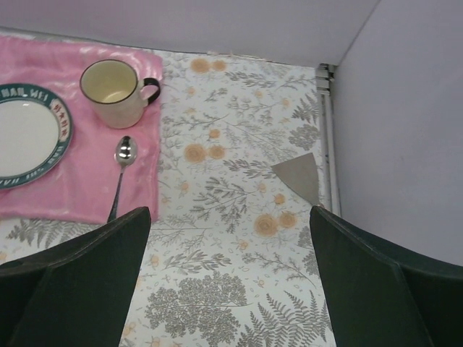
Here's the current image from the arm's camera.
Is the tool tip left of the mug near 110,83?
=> No.
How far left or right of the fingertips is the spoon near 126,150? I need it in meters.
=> left by 0.182
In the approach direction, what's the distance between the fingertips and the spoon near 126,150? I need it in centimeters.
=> 26.8
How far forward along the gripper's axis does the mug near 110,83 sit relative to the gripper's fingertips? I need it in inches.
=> 13.5
